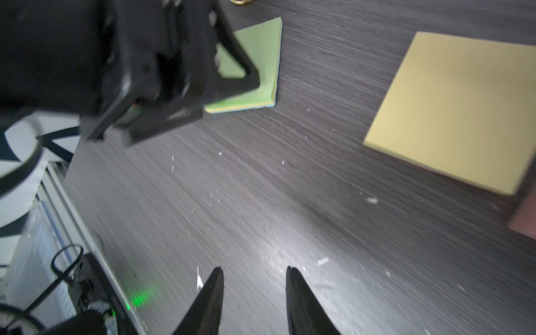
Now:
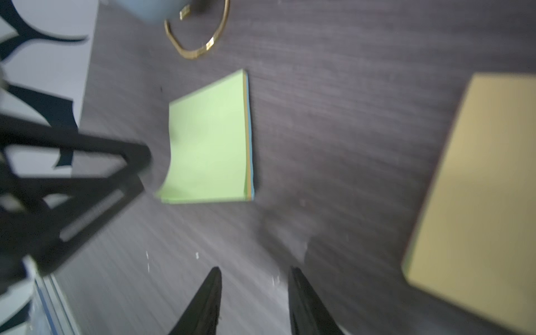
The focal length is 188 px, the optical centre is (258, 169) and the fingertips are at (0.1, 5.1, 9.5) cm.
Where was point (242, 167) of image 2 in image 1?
[271, 81]
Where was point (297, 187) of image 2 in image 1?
[305, 100]
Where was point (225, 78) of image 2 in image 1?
[264, 23]
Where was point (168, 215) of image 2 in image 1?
[198, 126]
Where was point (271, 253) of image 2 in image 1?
[281, 145]
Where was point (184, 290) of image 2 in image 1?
[204, 181]
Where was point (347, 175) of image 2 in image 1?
[340, 91]
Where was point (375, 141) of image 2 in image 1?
[360, 70]
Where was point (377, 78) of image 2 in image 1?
[367, 32]
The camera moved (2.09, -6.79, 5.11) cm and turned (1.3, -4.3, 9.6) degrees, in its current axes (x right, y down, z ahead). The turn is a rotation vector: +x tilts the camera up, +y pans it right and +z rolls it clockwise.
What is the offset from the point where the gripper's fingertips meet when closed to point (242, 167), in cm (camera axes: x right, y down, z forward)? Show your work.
In image 1: (271, 81)
Lens distortion: small, but non-square pixels can throw off triangulation
Depth by eye: about 12.1 cm
Right of the camera = (x - centre x) * depth / focal length = (242 - 258) * 12.1 / 188 = -1.0 cm
Down from the camera = (y - centre y) * depth / focal length = (167 - 169) * 12.1 / 188 = -0.1 cm
From the fingertips = (right, down, depth) - fingertips = (-1.0, -0.1, 12.1) - (0.1, 5.1, 9.5) = (-1.1, -5.2, 2.6) cm
Would closing now pinch that exact spot? no
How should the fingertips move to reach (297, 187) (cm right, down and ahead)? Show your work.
In image 1: (305, 100)
Lens distortion: small, but non-square pixels can throw off triangulation
Depth by eye: about 10.7 cm
Right of the camera = (x - centre x) * depth / focal length = (297 - 258) * 10.7 / 188 = 2.2 cm
Down from the camera = (y - centre y) * depth / focal length = (187 - 169) * 10.7 / 188 = 1.0 cm
From the fingertips = (right, down, depth) - fingertips = (2.2, 1.0, 10.7) - (0.1, 5.1, 9.5) = (2.1, -4.1, 1.2) cm
Would closing now pinch that exact spot? no
